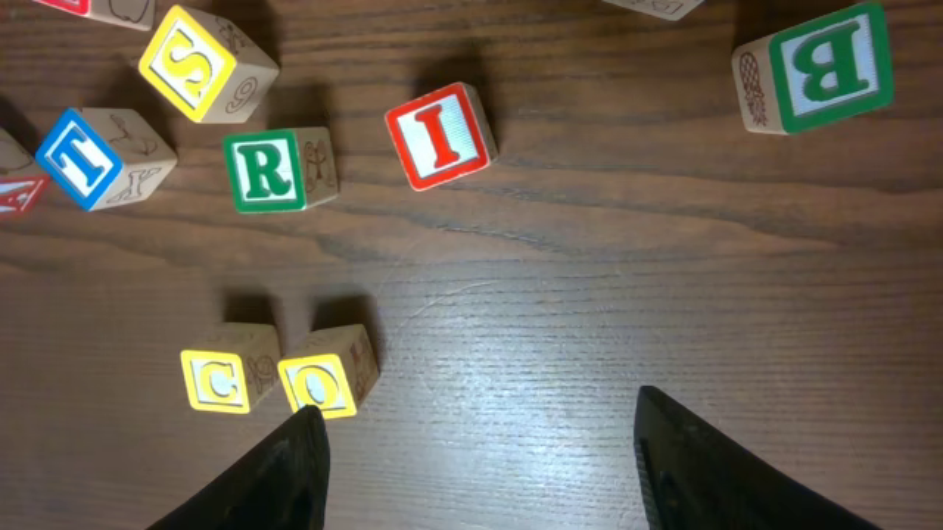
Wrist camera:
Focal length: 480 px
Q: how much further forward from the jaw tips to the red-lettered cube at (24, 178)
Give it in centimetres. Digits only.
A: 13.8
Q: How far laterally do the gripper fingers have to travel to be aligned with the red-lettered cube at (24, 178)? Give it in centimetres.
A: 20.2 left
